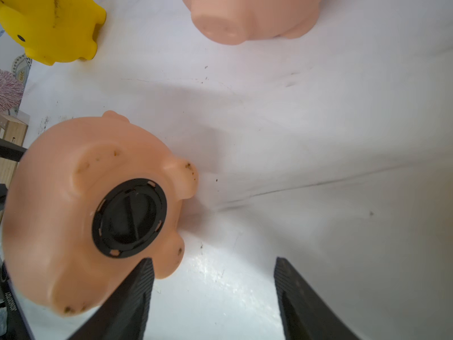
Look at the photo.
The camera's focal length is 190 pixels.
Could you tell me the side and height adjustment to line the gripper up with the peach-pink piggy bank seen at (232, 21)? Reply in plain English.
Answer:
Adjust 1.0 cm to the right and 10.5 cm up.
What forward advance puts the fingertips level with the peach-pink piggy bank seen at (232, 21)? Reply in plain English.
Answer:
Approximately 5.6 cm.
